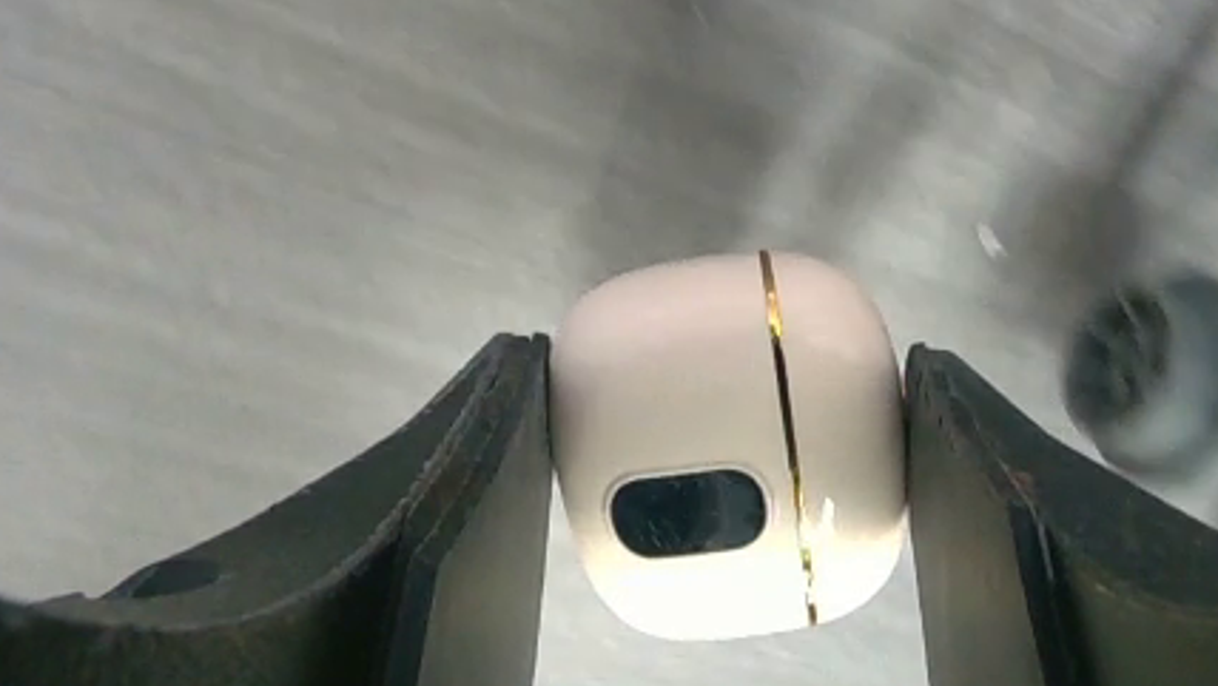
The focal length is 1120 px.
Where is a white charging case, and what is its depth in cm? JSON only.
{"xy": [727, 385], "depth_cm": 13.3}
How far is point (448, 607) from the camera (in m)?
0.088
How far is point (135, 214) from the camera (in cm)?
16.4
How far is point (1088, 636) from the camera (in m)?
0.066
